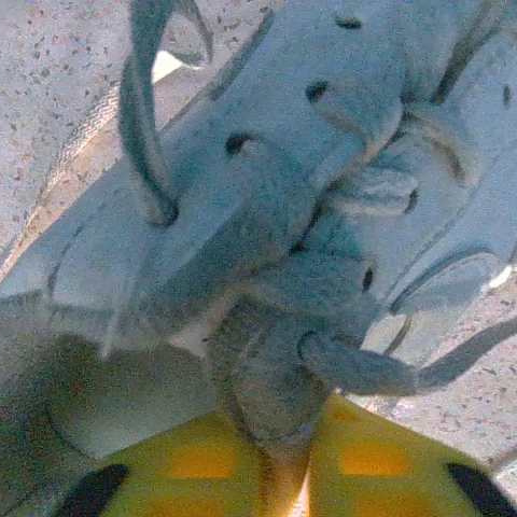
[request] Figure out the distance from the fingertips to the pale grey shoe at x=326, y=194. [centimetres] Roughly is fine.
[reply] approx 5 cm
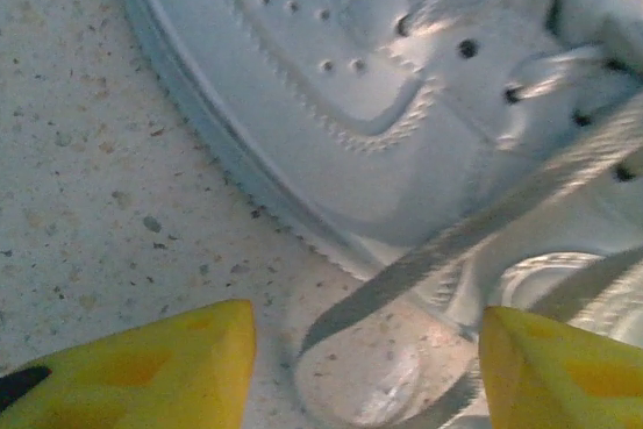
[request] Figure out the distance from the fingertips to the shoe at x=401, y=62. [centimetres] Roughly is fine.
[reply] approx 6 cm
